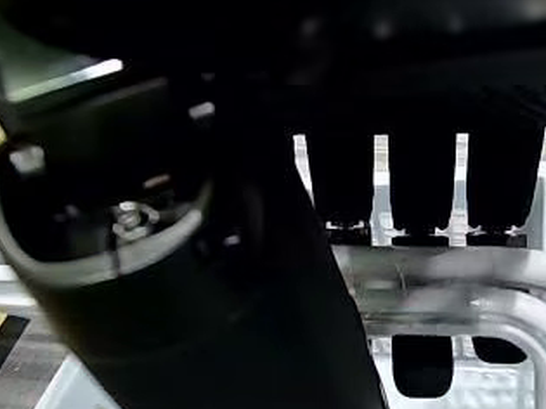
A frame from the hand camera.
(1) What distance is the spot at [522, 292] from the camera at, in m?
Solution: The camera is 0.100 m from the spot at [522, 292].
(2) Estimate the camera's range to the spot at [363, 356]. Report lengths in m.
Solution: About 0.074 m from the camera.
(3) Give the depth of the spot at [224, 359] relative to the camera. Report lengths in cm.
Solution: Looks like 6.2 cm.
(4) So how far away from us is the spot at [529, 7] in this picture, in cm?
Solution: 5.1 cm, roughly.
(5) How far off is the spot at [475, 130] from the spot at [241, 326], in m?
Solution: Roughly 0.046 m.
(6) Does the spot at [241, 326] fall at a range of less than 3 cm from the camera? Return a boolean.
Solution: False
